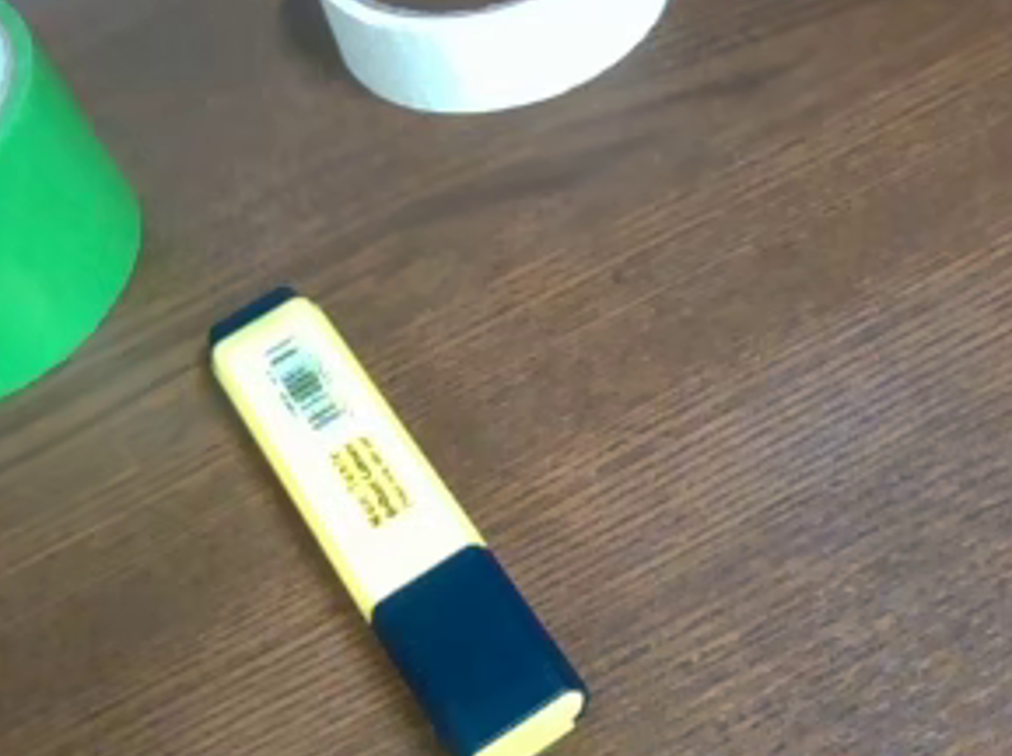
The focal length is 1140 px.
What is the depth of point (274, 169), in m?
0.283
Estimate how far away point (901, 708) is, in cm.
18.8
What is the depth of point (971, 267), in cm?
23.0
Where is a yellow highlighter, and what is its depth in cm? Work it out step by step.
Position in the image: (477, 656)
Opposite edges: (338, 565), (445, 493)
Apparent size = sqrt((445 - 338)^2 + (565 - 493)^2) = 129 px
True size ≈ 2.3 cm
Distance from the camera = focal length * true size / apparent size = 1140 * 2.3 / 129 = 20.3 cm
